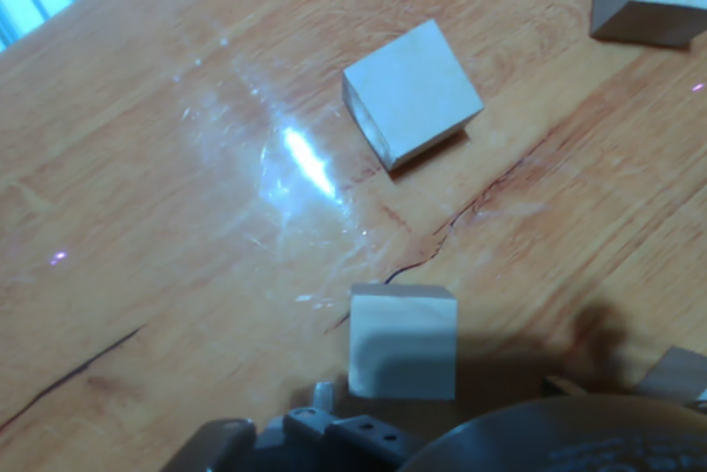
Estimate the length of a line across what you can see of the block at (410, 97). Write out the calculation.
True size ≈ 5.1 cm
Edges: (381, 47), (436, 141)
Size in the image = √((436 − 381)² + (141 − 47)²) = 109 px
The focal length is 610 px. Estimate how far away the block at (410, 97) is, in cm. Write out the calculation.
Depth = focal length × true size ÷ size in the image = 610 × 5.1 ÷ 109 = 28.5 cm
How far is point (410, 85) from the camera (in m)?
0.29
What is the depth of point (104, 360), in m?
0.34
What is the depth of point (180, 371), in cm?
33.6
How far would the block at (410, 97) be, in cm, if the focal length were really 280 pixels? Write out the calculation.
Depth = focal length × true size ÷ size in the image = 280 × 5.1 ÷ 109 = 13.1 cm
